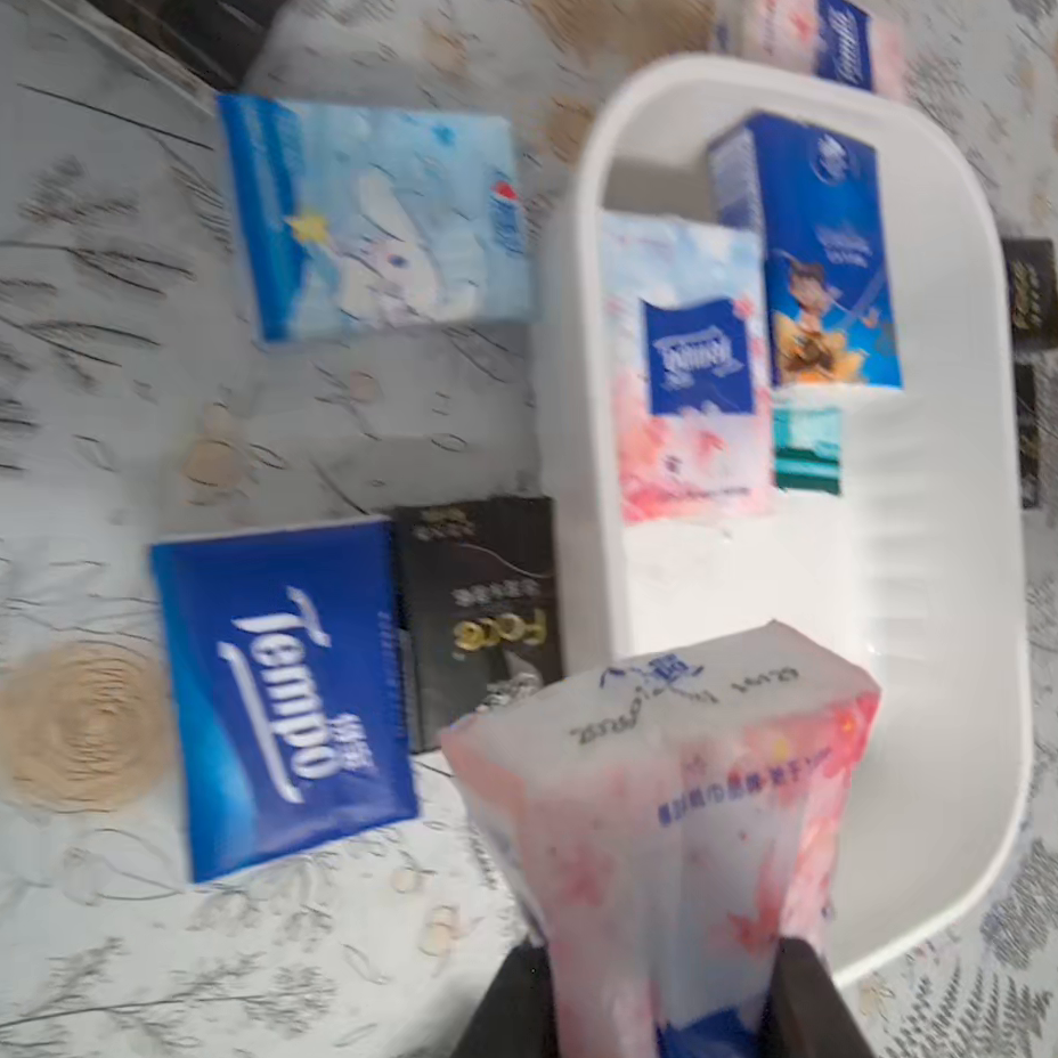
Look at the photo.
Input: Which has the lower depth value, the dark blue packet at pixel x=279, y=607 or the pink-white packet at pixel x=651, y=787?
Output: The pink-white packet
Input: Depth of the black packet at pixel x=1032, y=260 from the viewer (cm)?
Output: 34.6cm
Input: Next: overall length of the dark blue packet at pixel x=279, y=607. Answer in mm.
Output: 70mm
